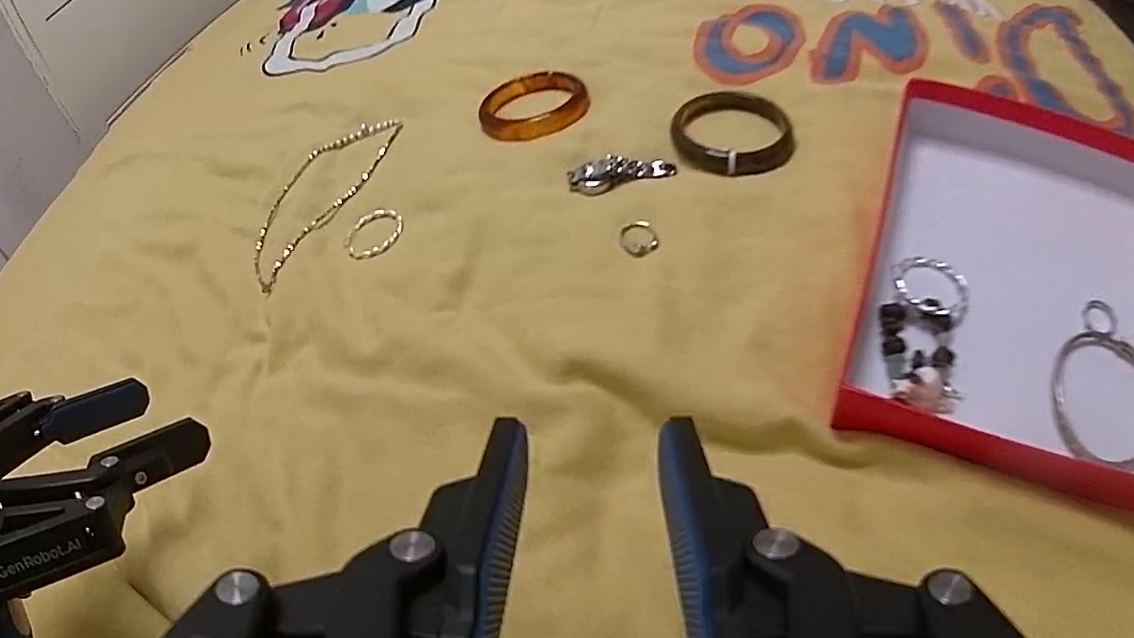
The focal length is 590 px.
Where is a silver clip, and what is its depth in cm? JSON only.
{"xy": [603, 172], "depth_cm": 33.6}
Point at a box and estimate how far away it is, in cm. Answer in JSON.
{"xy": [1045, 208], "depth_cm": 26.1}
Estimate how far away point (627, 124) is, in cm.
36.4
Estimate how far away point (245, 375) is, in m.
0.303
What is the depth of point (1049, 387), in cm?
20.5
